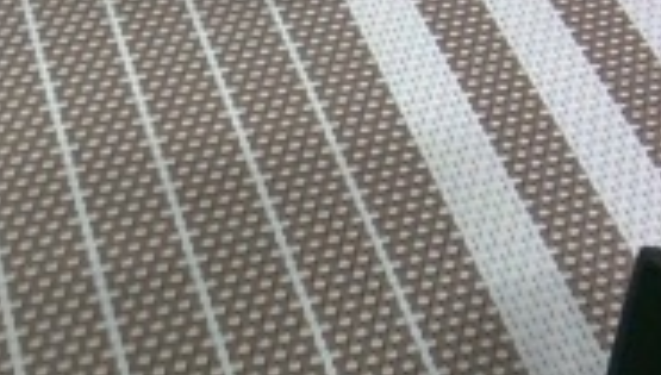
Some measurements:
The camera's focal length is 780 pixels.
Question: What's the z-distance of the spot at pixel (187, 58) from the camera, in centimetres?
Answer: 12.1cm, roughly.

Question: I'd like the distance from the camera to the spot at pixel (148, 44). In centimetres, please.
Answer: Somewhere near 12.1cm.

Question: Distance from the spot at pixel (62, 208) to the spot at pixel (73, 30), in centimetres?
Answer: About 3.2cm apart.

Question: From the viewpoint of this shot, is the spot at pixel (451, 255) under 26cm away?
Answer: yep

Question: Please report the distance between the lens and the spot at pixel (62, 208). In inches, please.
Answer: Approximately 4.1in.

